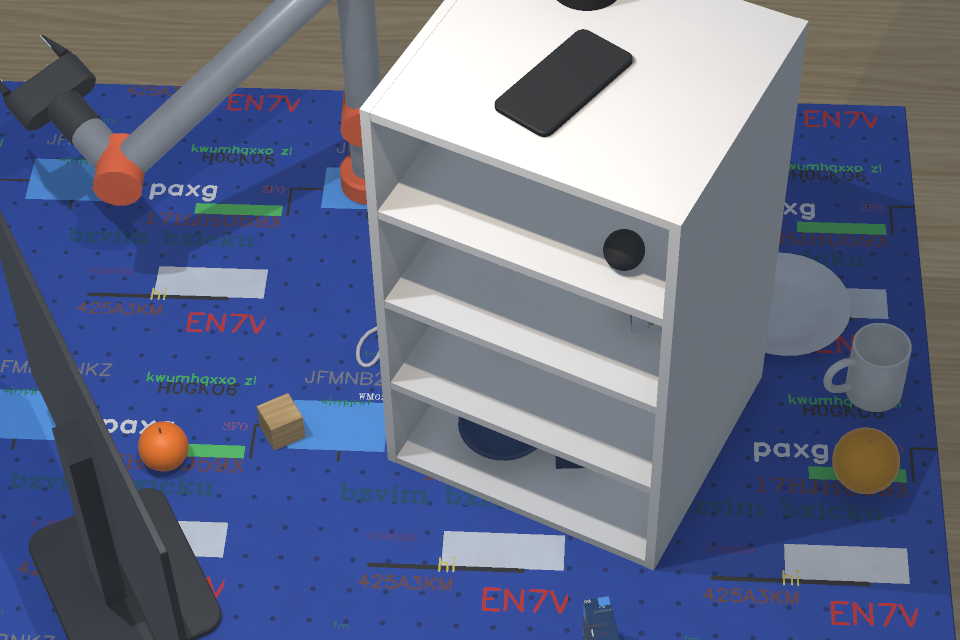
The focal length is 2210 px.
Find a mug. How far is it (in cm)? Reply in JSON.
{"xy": [874, 368], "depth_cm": 262.5}
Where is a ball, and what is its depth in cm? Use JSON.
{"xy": [624, 249], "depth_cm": 221.8}
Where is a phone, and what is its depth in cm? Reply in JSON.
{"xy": [563, 82], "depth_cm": 220.9}
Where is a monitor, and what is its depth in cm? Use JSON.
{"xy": [117, 530], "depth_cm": 236.0}
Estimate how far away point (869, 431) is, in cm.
258.2
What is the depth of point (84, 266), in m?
2.86
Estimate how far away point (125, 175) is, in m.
2.65
